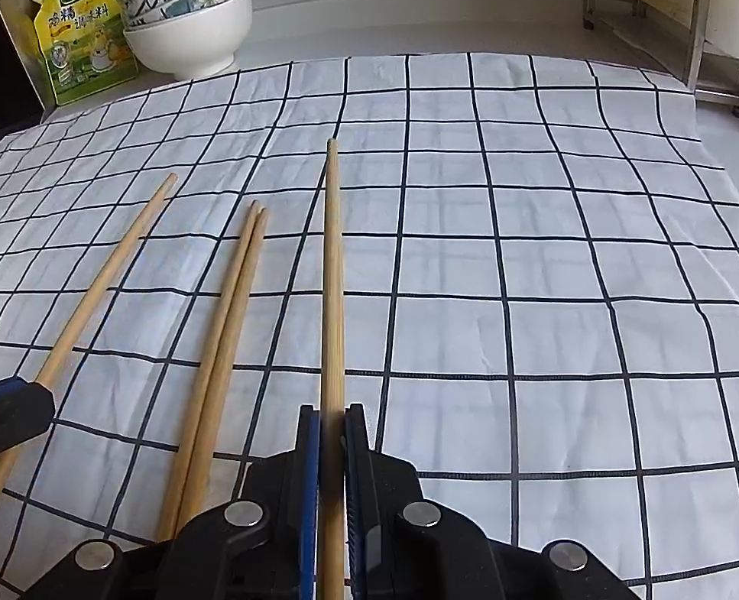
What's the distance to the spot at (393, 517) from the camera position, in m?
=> 0.080 m.
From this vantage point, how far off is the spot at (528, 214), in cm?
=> 22.7 cm.
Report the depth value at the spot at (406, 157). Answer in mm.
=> 270 mm.
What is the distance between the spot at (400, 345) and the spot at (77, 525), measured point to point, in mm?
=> 147 mm.
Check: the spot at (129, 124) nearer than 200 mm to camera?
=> No.
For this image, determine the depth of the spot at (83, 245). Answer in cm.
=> 25.2 cm.
